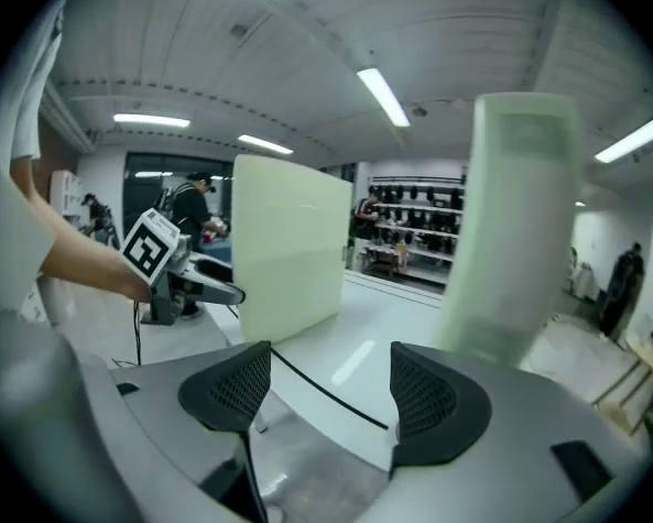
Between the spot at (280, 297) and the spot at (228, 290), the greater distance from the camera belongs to the spot at (280, 297).
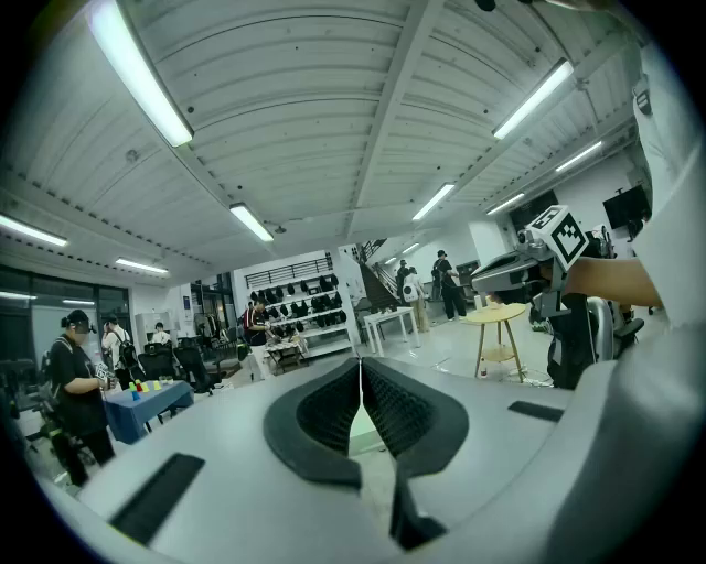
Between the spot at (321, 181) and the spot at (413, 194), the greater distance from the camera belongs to the spot at (413, 194).
